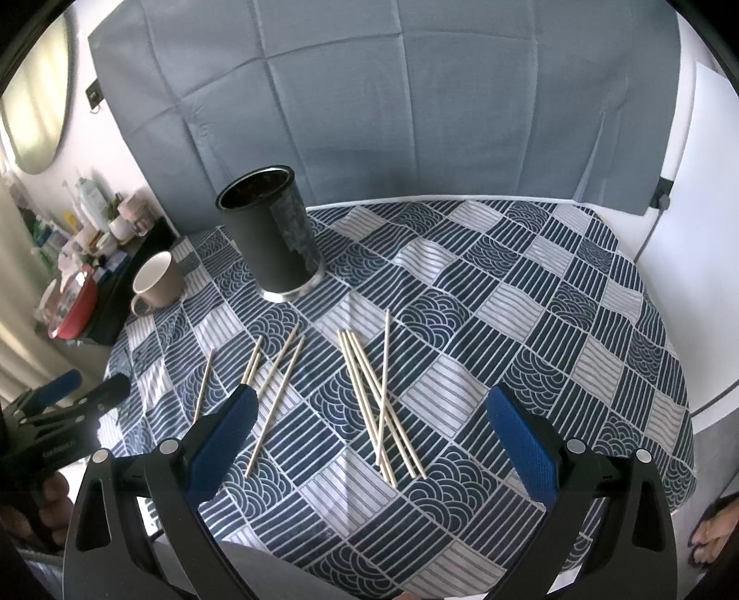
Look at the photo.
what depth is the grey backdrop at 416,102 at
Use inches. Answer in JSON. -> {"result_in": 13.9}
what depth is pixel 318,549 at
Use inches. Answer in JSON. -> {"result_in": 8.0}
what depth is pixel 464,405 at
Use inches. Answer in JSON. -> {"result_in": 11.0}
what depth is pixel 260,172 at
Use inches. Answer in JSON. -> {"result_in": 13.5}
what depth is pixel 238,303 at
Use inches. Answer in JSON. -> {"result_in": 16.4}
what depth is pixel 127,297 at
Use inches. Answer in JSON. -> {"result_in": 17.4}
